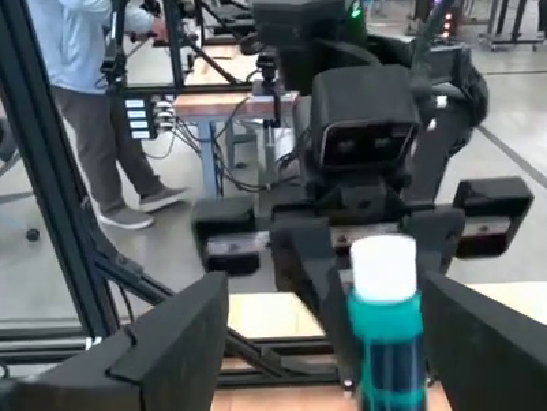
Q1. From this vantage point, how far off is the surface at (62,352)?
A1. 0.653 metres

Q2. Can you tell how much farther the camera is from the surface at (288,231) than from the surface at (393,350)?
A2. 0.041 metres

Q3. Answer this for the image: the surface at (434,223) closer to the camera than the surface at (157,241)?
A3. yep

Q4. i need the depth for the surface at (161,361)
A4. 0.065 metres

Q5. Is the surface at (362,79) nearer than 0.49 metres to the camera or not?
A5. yep

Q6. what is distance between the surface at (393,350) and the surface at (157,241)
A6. 2.266 metres

